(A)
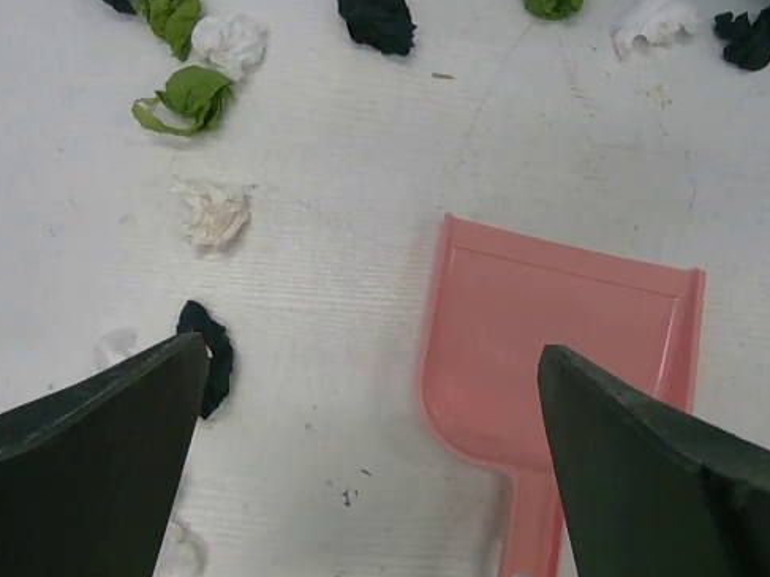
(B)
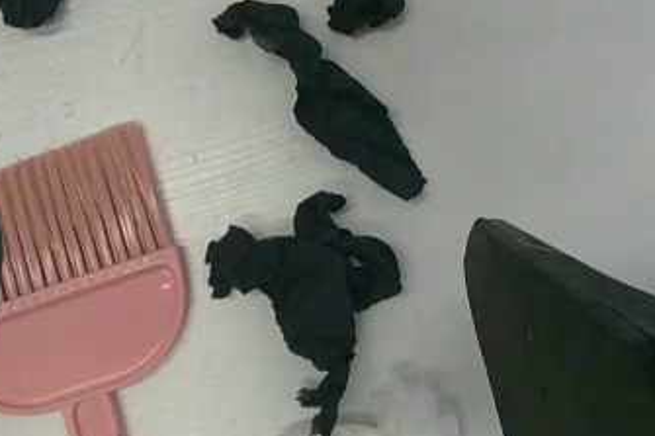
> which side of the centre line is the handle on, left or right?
left
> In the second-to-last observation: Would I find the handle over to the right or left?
right
